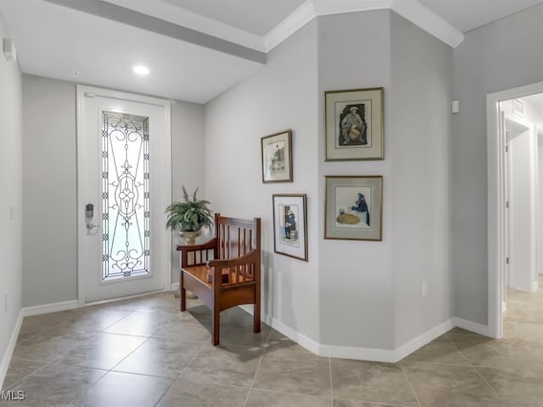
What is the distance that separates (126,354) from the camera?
7.56 feet

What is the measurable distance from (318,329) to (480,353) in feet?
4.08

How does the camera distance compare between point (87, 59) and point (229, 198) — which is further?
point (229, 198)

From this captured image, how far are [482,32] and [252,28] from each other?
1.96 meters

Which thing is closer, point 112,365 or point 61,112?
point 112,365

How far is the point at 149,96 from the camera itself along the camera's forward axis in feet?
12.2

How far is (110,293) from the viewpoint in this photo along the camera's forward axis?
3.51 meters

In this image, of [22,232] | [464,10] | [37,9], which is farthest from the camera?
[22,232]

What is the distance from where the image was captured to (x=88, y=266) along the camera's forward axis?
336 cm

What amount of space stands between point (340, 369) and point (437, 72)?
8.26ft

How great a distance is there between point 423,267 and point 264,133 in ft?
5.98

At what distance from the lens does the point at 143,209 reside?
3720 millimetres

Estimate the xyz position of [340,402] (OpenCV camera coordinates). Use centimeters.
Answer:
(40, 116, 180)

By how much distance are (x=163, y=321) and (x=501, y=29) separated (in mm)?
3892

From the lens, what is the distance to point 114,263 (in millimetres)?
3545

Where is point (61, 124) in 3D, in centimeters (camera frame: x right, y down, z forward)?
(-223, -84, 320)

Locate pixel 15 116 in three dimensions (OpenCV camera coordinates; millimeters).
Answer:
(-2221, -760, 2608)

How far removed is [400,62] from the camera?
231 cm

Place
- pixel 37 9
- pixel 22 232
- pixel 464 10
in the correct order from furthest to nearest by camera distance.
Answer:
1. pixel 22 232
2. pixel 464 10
3. pixel 37 9

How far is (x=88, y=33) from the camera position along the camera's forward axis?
2.34 metres

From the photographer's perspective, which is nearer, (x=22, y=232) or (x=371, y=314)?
(x=371, y=314)

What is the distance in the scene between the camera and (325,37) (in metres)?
2.31

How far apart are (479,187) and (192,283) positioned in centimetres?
273
